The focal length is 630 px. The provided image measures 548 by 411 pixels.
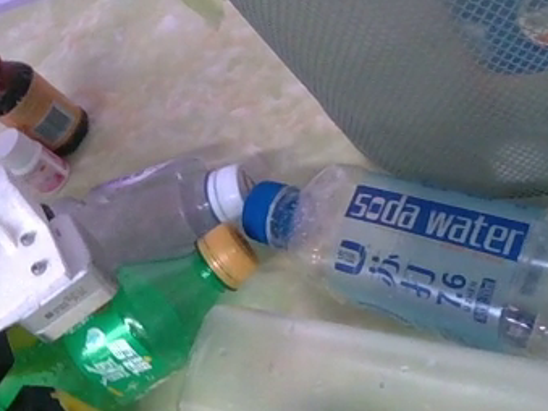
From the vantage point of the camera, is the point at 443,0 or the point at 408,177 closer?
the point at 443,0

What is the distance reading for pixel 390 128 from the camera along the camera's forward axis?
0.871ft

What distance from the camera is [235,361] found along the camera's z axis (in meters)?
0.266

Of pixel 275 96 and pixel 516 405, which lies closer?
pixel 516 405

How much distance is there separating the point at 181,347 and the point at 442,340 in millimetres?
126

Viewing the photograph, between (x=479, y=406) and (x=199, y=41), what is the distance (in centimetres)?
33.9

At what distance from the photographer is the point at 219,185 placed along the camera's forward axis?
0.330m

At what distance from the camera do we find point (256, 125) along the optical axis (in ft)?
1.315

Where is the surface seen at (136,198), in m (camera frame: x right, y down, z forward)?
(-0.075, -0.004, 0.343)

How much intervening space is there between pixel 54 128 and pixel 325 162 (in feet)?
0.689

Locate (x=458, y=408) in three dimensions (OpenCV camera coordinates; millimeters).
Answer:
(63, 69, 218)

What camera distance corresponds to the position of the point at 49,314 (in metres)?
0.264

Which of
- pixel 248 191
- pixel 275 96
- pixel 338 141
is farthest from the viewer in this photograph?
pixel 275 96

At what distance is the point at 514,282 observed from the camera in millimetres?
228

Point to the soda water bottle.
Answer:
(430,256)

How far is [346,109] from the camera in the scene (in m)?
0.269

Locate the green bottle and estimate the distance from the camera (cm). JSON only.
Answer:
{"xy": [131, 345], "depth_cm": 30.2}

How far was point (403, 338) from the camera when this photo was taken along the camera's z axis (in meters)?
0.244

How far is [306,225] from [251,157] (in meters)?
0.115

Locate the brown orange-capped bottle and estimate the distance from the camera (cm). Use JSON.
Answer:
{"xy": [28, 102], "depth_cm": 43.1}
